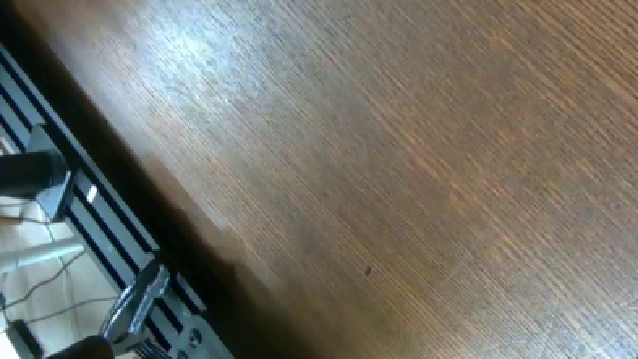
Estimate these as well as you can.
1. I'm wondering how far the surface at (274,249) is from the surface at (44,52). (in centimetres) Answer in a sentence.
The surface at (274,249) lies at a distance from the surface at (44,52) of about 23.6 centimetres.
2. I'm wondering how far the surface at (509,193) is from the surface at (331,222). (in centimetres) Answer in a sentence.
The surface at (509,193) lies at a distance from the surface at (331,222) of about 9.3 centimetres.
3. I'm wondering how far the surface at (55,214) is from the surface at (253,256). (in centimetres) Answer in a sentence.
The surface at (55,214) lies at a distance from the surface at (253,256) of about 15.4 centimetres.
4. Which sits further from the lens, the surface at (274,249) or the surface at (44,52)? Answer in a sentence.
Comparing the surface at (274,249) and the surface at (44,52), the more distant object is the surface at (44,52).
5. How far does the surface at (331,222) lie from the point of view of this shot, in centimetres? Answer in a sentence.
The depth of the surface at (331,222) is 26.7 centimetres.
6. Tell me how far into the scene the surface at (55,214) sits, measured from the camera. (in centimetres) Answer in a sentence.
The scene depth at the surface at (55,214) is 37.0 centimetres.
